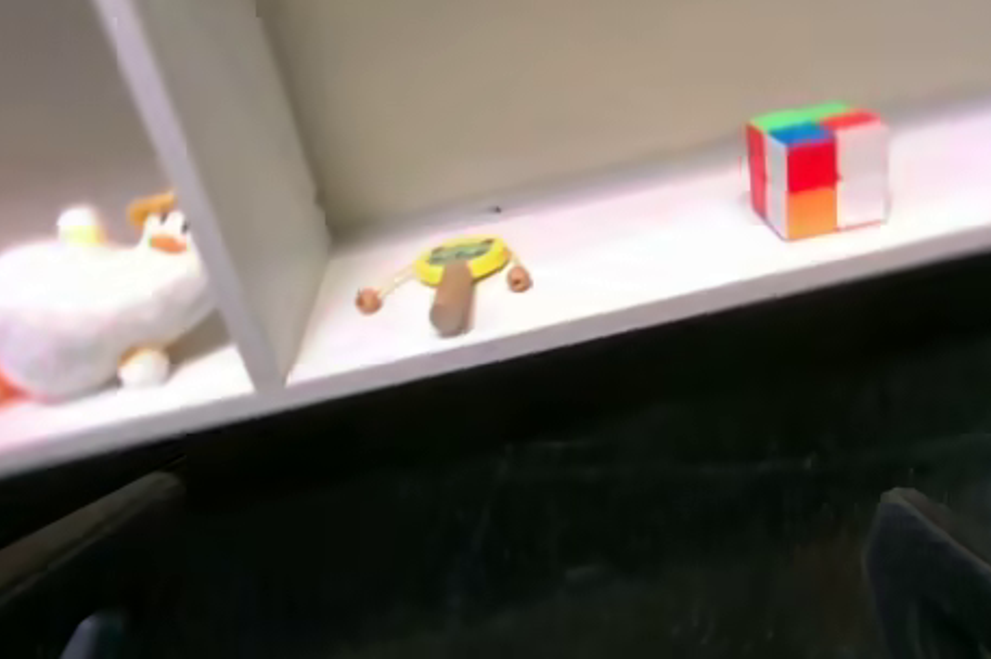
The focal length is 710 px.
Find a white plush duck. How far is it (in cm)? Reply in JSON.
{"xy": [79, 302], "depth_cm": 31.0}
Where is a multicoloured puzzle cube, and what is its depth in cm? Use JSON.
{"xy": [820, 170], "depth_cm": 33.7}
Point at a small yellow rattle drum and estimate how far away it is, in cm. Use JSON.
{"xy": [454, 280], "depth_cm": 35.7}
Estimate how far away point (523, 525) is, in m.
0.333
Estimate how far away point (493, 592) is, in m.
0.303
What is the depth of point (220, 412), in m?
0.314
